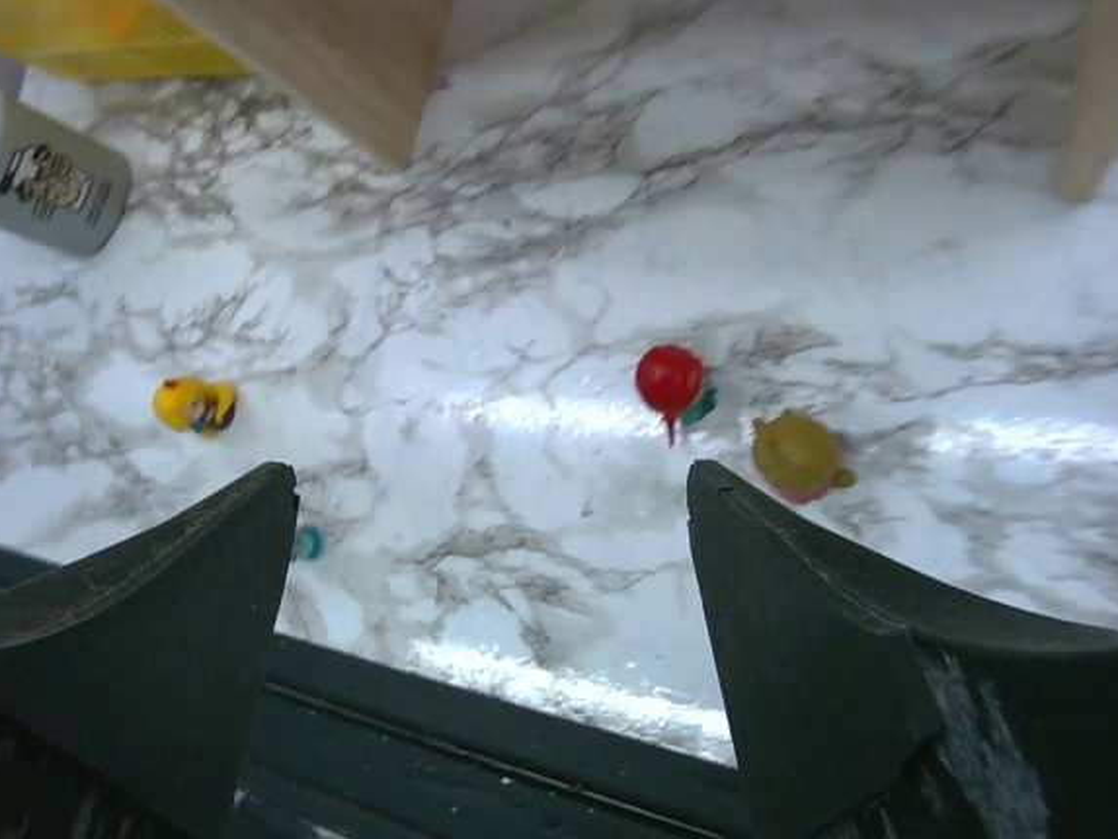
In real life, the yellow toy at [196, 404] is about 52 millimetres long.
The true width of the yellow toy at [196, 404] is 35 millimetres.
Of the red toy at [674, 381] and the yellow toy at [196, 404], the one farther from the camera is the yellow toy.
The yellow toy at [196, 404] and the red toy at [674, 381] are 335 millimetres apart.
